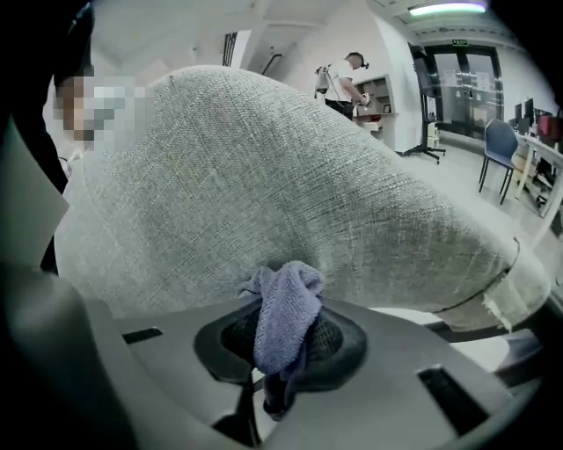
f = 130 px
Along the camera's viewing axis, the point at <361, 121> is 171.9 cm out.
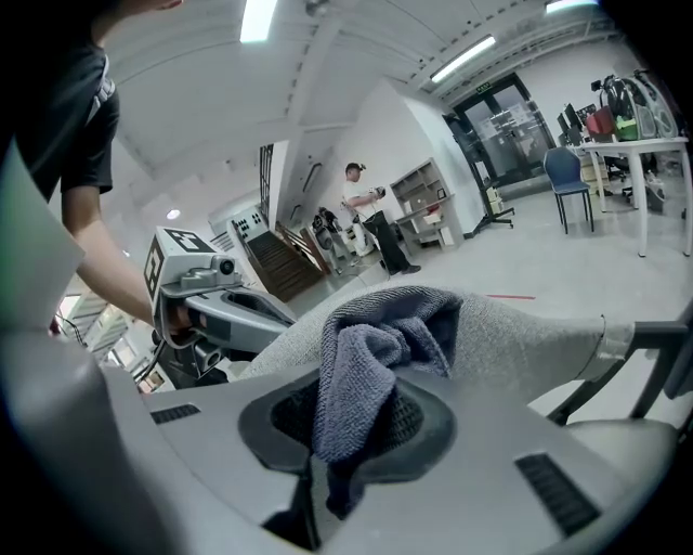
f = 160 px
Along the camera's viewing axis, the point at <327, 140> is 292.4 cm out.
